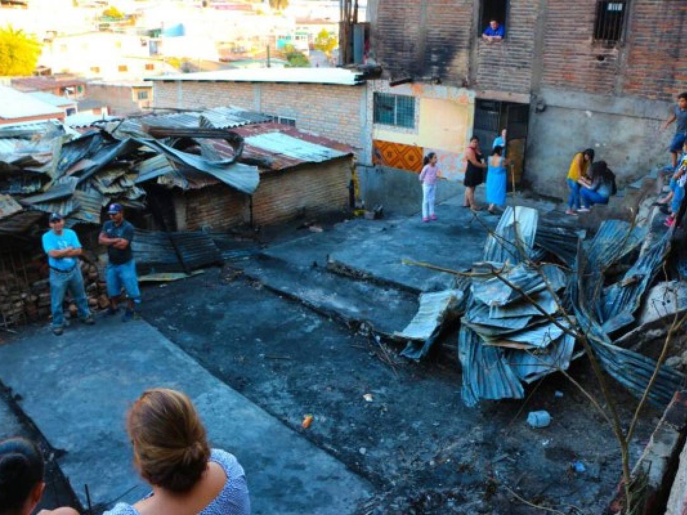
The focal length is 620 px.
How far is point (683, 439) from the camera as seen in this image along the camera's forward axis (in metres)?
3.60

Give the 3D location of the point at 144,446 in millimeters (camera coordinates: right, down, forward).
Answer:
(-744, 707, 2344)

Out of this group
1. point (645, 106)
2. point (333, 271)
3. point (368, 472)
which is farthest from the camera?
point (645, 106)

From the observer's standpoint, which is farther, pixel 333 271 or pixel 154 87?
pixel 154 87

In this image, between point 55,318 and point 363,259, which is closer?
point 55,318

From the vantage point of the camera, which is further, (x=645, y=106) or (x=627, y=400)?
(x=645, y=106)

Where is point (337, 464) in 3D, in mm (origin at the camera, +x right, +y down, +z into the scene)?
(-53, 1936, 5830)

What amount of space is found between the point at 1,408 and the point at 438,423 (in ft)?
15.6

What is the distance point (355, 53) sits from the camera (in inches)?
723

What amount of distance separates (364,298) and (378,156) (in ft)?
35.7

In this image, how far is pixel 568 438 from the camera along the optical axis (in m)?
6.13

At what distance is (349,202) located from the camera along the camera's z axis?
599 inches

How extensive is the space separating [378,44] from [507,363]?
1373cm

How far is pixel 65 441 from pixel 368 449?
2965 mm

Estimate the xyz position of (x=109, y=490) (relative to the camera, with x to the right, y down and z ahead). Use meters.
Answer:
(-2.04, 2.04, 5.47)

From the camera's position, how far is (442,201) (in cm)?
1704

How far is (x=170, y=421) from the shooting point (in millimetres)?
2338

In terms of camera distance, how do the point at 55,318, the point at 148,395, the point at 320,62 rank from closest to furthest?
the point at 148,395, the point at 55,318, the point at 320,62

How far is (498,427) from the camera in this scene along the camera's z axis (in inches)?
250

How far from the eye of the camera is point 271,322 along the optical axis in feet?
28.6

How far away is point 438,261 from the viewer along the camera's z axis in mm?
10220

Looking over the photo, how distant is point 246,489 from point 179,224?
8926 mm

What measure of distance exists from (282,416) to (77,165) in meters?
5.70
